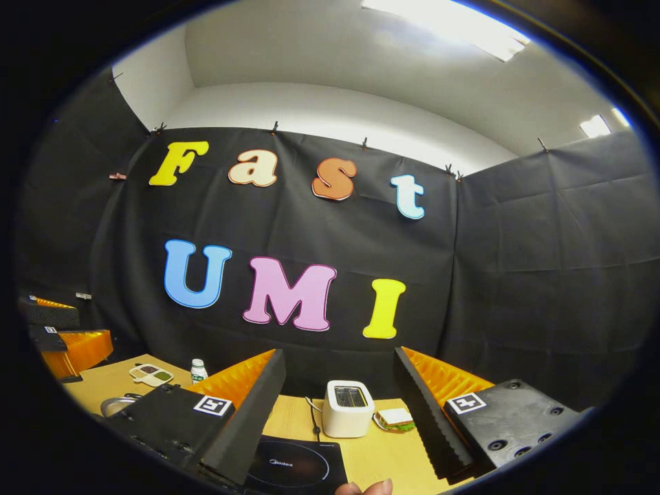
How much is the distance from the spot at pixel (443, 105) to the spot at pixel (471, 122) in m?
Answer:
0.44
What distance is the spot at pixel (263, 298) from the camera at in m?
Answer:
0.92
Of the two, the spot at pixel (471, 122) and the spot at pixel (388, 410), which one is farther back?
Answer:
spot at pixel (471, 122)
Tell me the distance from the viewpoint to the spot at pixel (467, 329). (in m)
Answer:
0.88
How far from the camera would you say the spot at pixel (443, 105) is in m?
Answer:
1.77
Can you tell how far the spot at pixel (317, 84) is from the camera in m?
Answer:
1.67
